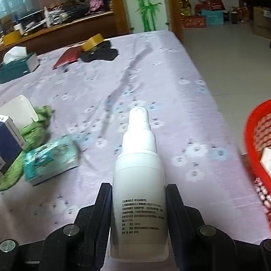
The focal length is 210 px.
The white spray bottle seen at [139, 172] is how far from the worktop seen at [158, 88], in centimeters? 28.8 centimeters
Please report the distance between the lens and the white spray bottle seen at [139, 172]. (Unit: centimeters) 10.9 centimeters
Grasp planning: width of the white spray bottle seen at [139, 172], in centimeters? 2.9 centimeters
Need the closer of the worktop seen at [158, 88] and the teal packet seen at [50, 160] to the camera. the teal packet
